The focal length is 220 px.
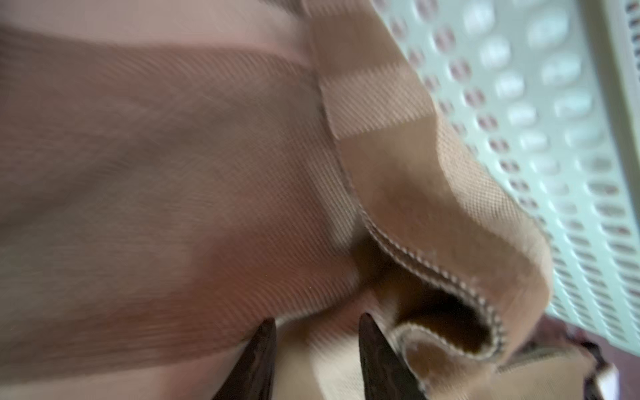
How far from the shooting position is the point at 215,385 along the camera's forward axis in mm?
87

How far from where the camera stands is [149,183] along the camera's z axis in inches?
3.30

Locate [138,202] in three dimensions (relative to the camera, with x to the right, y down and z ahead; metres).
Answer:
(-0.067, 0.002, 0.083)

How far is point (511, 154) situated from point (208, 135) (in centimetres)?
12.9

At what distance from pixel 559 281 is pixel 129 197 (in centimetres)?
25.1

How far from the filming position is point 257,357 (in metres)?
0.07

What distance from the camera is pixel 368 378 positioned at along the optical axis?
0.08 meters

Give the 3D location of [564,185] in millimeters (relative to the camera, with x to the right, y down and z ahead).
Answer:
(104, -5, 94)

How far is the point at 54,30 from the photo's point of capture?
0.225ft

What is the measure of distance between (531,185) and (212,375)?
0.520 ft

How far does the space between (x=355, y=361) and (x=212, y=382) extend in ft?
0.20

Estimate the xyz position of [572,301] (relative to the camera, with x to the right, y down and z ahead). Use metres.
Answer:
(0.185, 0.071, 0.163)

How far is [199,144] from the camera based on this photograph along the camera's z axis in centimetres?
8.8

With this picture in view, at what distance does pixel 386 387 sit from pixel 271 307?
0.05 m

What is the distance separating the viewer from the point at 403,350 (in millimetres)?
98

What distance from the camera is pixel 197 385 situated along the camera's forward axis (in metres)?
0.09

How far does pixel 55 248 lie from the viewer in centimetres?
7.5
